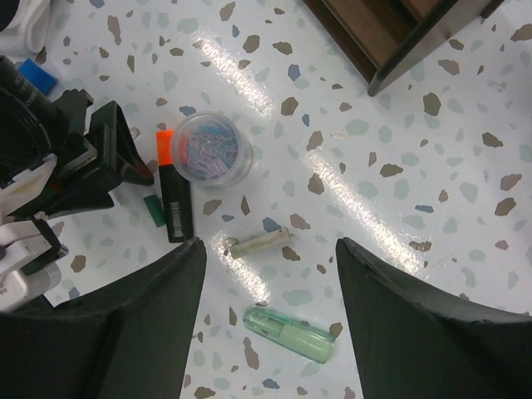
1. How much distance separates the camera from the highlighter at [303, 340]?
The highlighter at [303, 340] sits about 292 mm away.
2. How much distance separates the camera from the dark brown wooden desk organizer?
The dark brown wooden desk organizer sits about 256 mm away.
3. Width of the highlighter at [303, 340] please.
Just about 25 mm.
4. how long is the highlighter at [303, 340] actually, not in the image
Approximately 86 mm.
